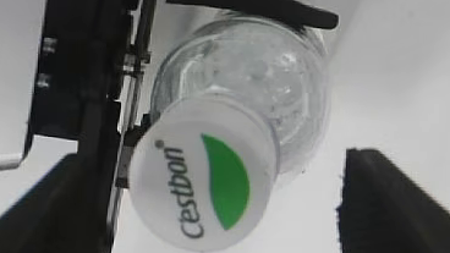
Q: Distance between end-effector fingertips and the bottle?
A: 0.6in
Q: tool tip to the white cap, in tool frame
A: left: 0.1in, up: 0.1in, forward: 0.3in
